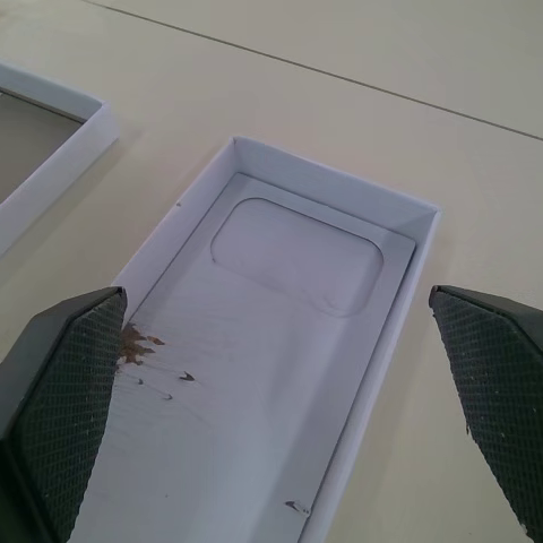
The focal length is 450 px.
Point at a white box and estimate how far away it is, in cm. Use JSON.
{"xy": [270, 287], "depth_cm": 19.7}
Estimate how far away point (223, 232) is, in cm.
21.3
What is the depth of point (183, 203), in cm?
19.3
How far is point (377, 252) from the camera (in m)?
0.21
